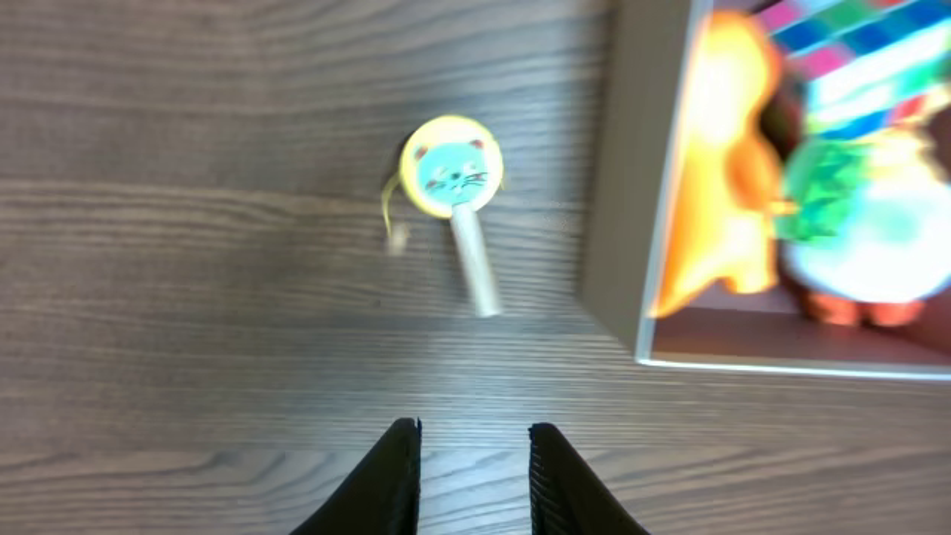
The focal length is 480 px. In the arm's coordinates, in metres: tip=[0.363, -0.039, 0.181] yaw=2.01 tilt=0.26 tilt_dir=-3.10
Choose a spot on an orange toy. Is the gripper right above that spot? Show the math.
Orange toy: pixel (728, 199)
Going straight down, the gripper lands at: (441, 256)
Offset right in the picture: about 0.133 m
Offset up in the picture: about 0.038 m
Picture right, in the arm's axes = (cos(yaw), sin(yaw)) = (cos(2.01), sin(2.01)) = (-0.425, 0.905)
Picture up, in the arm's axes = (-sin(yaw), cos(yaw)) = (-0.905, -0.425)
Move = offset right * picture right + offset up * picture up = 0.133 * (-0.425, 0.905) + 0.038 * (-0.905, -0.425) = (-0.091, 0.104) m
Target = tip + move = (0.363, -0.039) + (-0.091, 0.104) = (0.272, 0.065) m
Distance to move = sqrt((-0.091)^2 + 0.104^2) = 0.138 m
Lined up (within 0.02 m)? 0.138 >= 0.02, so no
